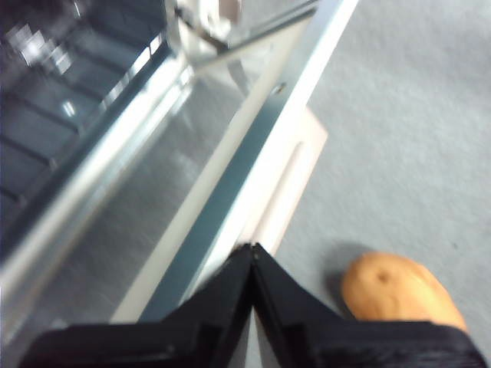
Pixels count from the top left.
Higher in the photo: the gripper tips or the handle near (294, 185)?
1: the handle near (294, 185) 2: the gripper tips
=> 1
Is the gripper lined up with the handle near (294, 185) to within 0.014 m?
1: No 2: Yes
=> 1
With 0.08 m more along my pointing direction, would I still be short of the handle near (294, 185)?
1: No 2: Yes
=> 1
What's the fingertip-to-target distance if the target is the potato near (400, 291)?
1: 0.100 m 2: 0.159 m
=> 2
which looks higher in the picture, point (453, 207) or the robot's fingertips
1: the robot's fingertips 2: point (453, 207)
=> 2
